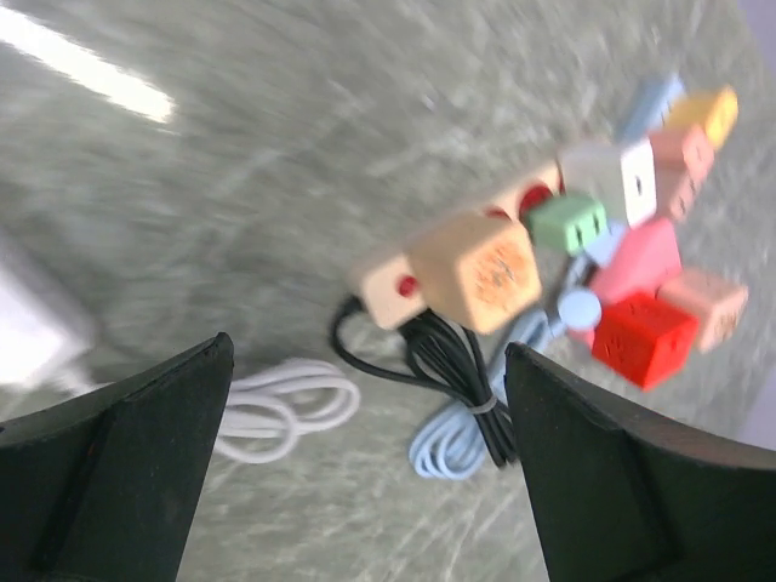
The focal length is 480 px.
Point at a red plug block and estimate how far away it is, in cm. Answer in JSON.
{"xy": [645, 336], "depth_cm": 39.4}
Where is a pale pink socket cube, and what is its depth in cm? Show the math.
Pixel: (715, 300)
Endpoints: (686, 271), (732, 332)
Span in pixels = √((732 − 686)² + (332 − 271)²) = 76 px
True span ≈ 7.1 cm
Distance from the camera = focal length × true span / span in pixels = 480 × 7.1 / 76 = 44.8 cm
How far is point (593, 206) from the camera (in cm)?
33.2
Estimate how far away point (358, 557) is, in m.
0.42
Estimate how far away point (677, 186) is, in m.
0.38
